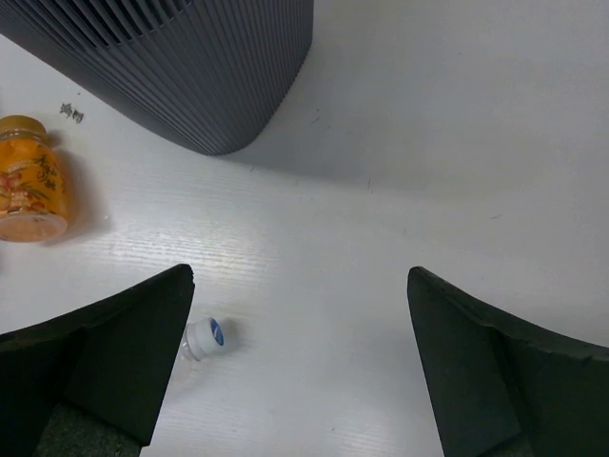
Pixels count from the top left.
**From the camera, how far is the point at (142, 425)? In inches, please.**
It's roughly 4.2 inches from the lens.

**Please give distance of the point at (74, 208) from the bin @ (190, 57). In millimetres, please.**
It's about 247 millimetres.

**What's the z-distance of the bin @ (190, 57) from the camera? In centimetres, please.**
Roughly 21.6 centimetres.

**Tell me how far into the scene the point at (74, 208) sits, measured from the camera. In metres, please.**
It's roughly 0.375 metres from the lens.

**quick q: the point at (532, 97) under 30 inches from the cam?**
Yes.

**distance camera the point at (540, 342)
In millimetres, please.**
74 millimetres from the camera.

